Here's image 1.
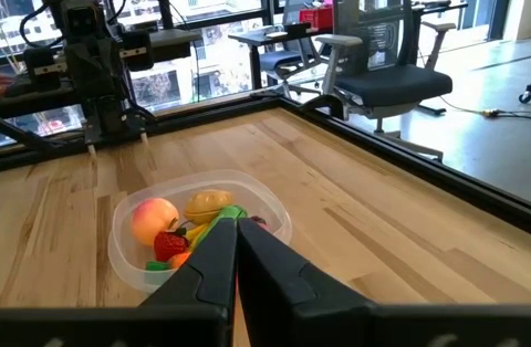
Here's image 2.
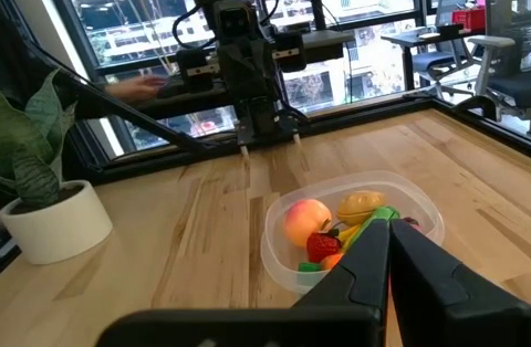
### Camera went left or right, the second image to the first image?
Right

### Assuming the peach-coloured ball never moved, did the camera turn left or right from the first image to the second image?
Left

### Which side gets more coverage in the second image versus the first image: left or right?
Left

